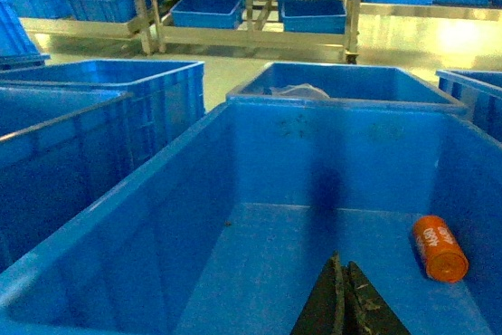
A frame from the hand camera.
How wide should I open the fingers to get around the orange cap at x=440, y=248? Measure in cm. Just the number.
4.6

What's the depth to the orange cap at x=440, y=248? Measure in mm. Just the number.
408

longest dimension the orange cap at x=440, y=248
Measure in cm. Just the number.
8.9

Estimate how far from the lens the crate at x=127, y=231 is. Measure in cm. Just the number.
23.6

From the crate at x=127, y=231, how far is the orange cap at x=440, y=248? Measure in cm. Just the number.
32.5

